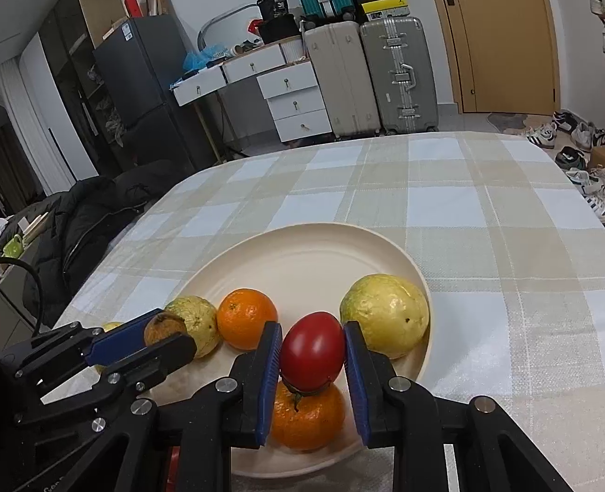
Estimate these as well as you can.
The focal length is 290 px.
Question: The spot at pixel (505, 259) and the spot at pixel (82, 241): which is further from the camera?
Answer: The spot at pixel (82, 241) is more distant.

Question: Please tell me the depth of the spot at pixel (358, 27) as seen from the camera.
Answer: 1459 millimetres.

Question: Give the depth of the spot at pixel (437, 278) relative to the camera.
Answer: That's 198 millimetres.

Question: Which is nearer to the camera, would you say: the spot at pixel (225, 414) or the spot at pixel (140, 158)?
Answer: Should be the spot at pixel (225, 414).

Question: Work out how far the spot at pixel (141, 116) is from the camera's viewpoint.
Answer: 2145 millimetres from the camera.

